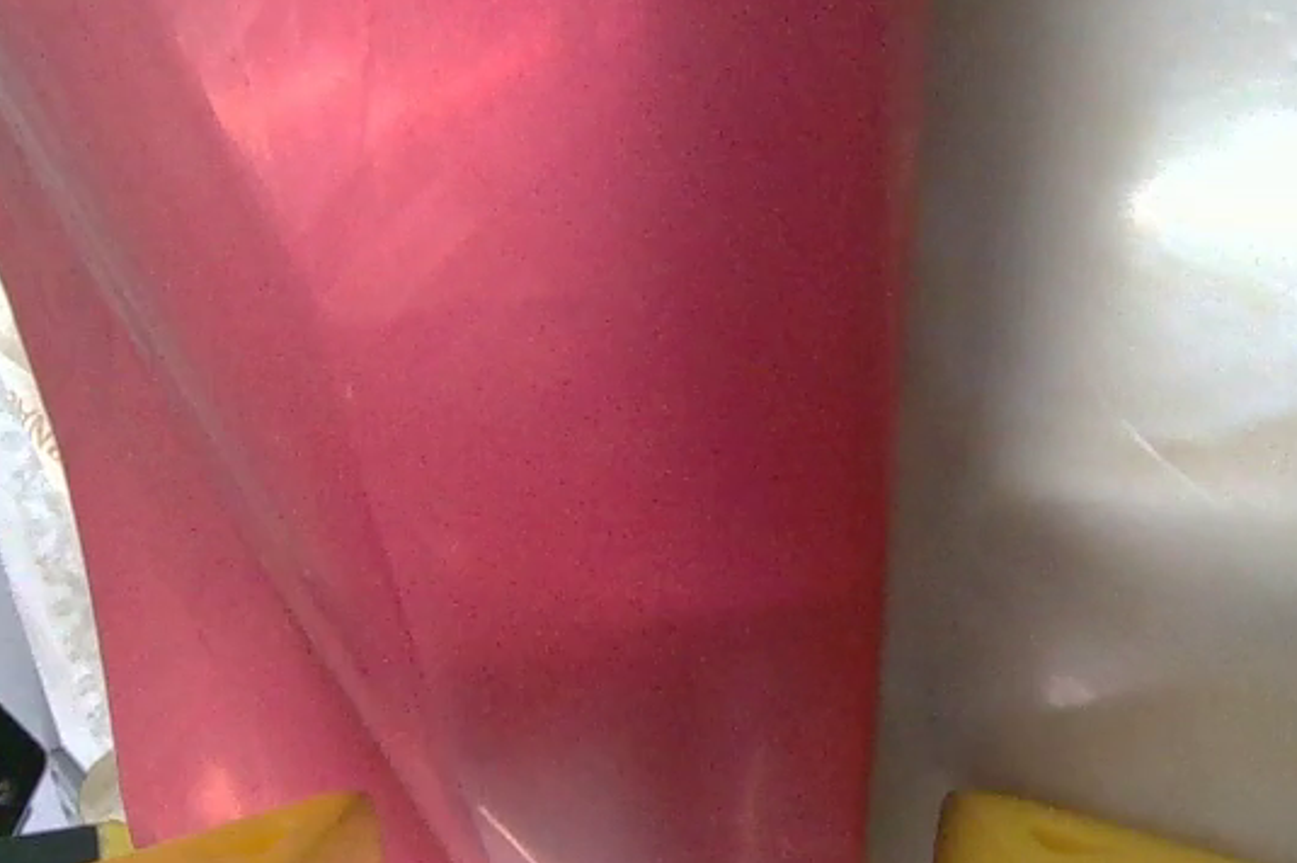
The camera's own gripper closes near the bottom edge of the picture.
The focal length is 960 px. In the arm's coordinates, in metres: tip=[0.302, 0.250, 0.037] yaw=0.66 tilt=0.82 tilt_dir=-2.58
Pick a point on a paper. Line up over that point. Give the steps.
Paper: at (580, 372)
Going straight down, the gripper lands at: (745, 781)
Gap right in the picture ≈ -0.017 m
Gap up in the picture ≈ 0.043 m
Picture right, in the arm's axes = (cos(yaw), sin(yaw)) = (cos(0.66), sin(0.66)) = (0.790, 0.613)
Picture up, in the arm's axes = (-sin(yaw), cos(yaw)) = (-0.613, 0.790)
Move = gap right · picture right + gap up · picture up = -0.017 · (0.790, 0.613) + 0.043 · (-0.613, 0.790) = (-0.040, 0.024) m
New position = tip + move = (0.302, 0.250) + (-0.040, 0.024) = (0.262, 0.274) m
Length of the move = √((-0.040)² + 0.024²) = 0.047 m
Already lined up (within 0.02 m)? 0.047 ≥ 0.02, so no
